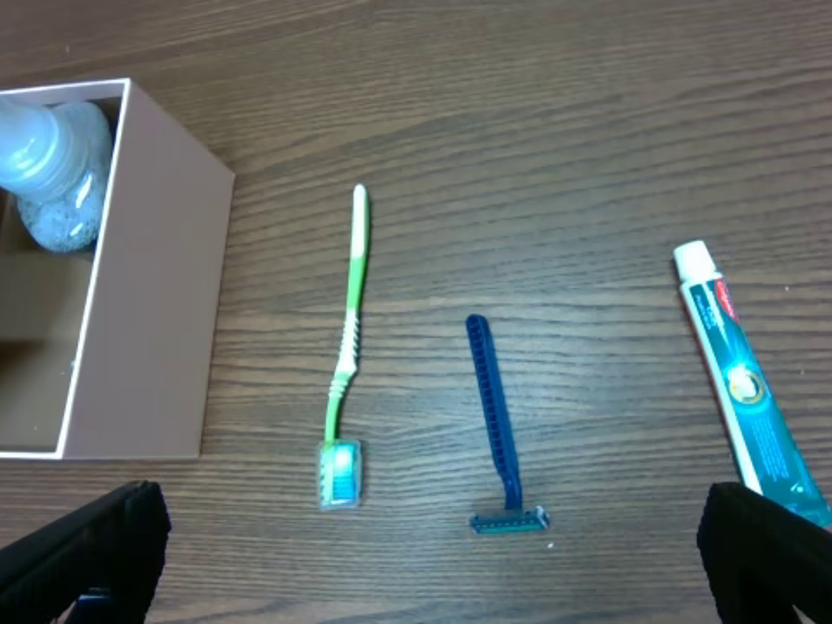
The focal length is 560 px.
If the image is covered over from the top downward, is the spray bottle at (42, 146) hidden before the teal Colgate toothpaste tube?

Yes.

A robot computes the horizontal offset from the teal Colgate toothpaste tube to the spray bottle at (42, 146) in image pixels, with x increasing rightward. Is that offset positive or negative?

Negative.

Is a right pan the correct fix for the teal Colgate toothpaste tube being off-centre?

Yes.

